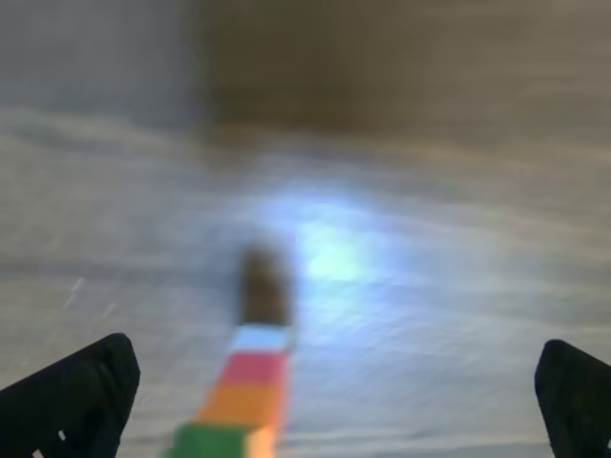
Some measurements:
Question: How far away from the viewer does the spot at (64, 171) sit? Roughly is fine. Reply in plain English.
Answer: The distance between the lens and the spot at (64, 171) is 20 cm.

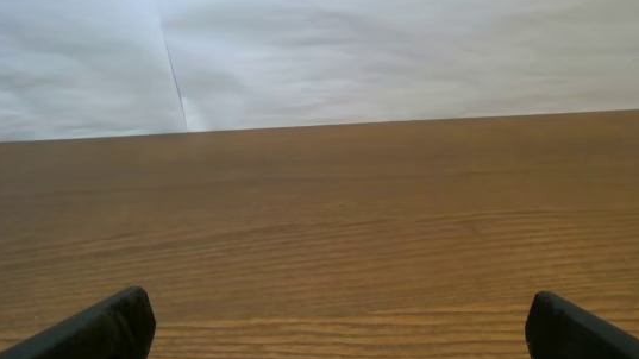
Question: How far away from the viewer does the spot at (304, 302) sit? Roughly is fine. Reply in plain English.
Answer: The distance between the lens and the spot at (304, 302) is 32 cm.

